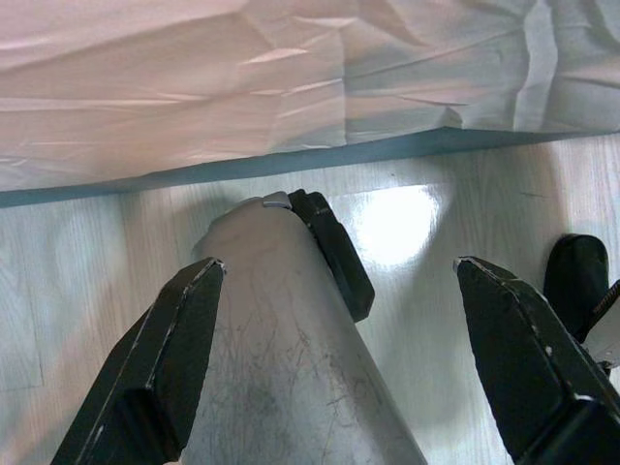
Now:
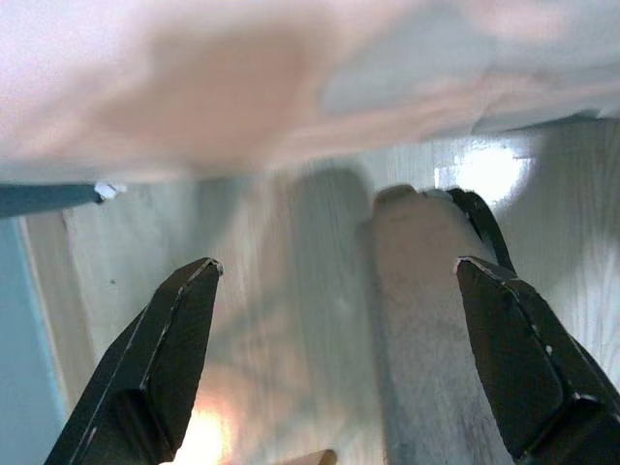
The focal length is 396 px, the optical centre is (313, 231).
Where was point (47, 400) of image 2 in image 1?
out of view
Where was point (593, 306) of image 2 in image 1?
hidden
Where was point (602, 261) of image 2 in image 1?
hidden
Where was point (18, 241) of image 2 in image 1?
out of view
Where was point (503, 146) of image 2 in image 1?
[391, 174]
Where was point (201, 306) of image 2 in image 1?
on the gripper
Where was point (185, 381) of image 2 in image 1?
on the gripper
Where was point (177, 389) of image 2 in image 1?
on the gripper
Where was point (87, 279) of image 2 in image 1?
out of view
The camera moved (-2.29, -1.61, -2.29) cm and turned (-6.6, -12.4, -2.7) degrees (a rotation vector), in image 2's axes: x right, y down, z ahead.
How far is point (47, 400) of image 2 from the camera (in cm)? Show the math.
In image 1: out of view, so can't triangulate
Depth: about 57.8 cm
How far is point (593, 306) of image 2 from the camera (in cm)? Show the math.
In image 1: hidden, so can't triangulate
Depth: about 47.5 cm
